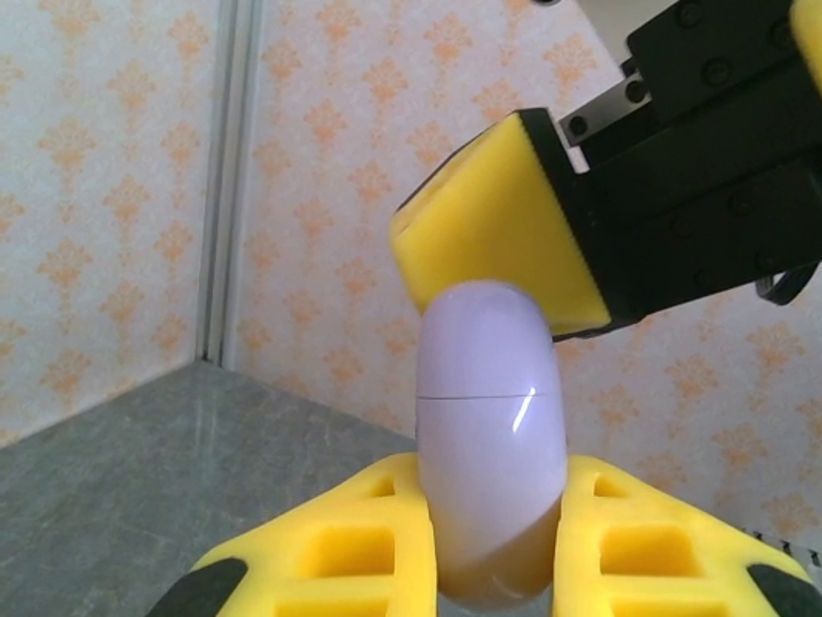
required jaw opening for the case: 1.9 centimeters.
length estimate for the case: 4.1 centimeters.
